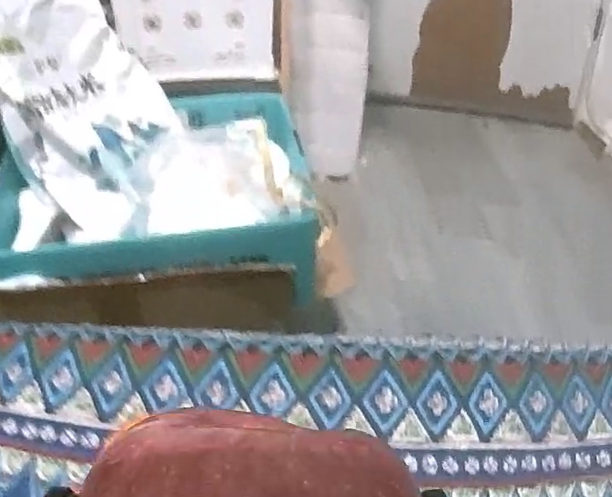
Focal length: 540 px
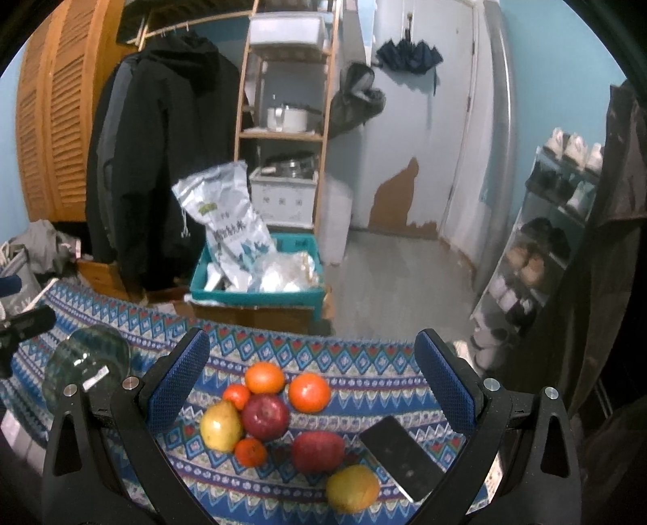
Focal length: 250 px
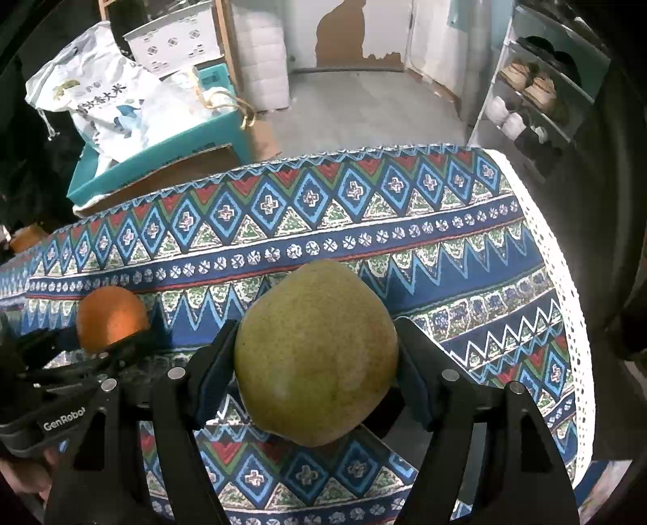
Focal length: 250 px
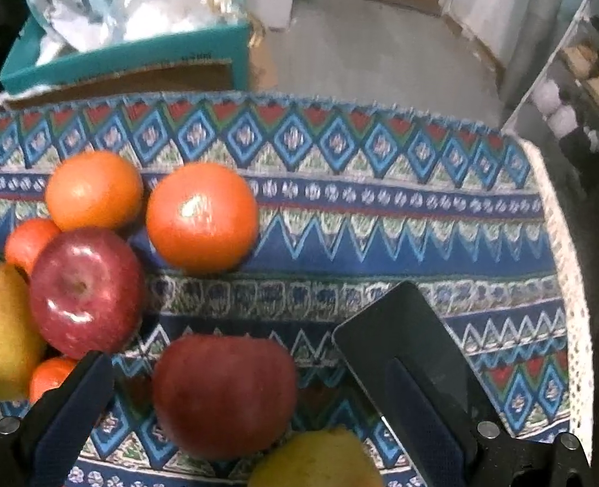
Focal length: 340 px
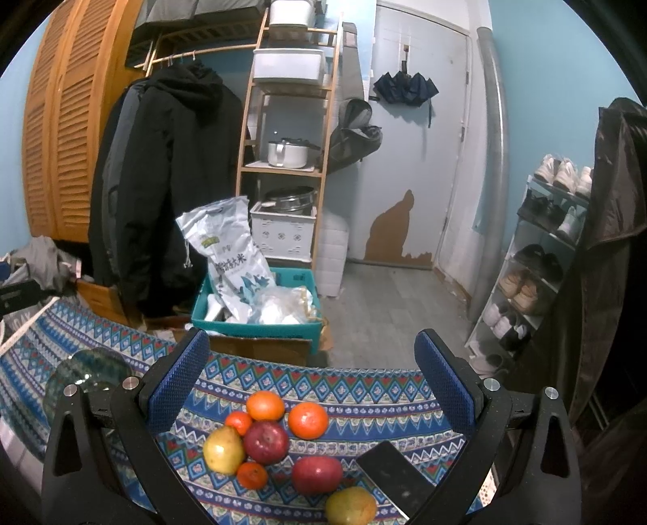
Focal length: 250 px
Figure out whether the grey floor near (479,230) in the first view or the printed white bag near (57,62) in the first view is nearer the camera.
The printed white bag
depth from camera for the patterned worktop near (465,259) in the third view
18.0 cm
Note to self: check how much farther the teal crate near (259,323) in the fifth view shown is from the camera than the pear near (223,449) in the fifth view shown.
38.3 cm
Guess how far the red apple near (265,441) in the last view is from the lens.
28.6 cm
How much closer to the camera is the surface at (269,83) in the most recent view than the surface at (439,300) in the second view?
51.4 cm
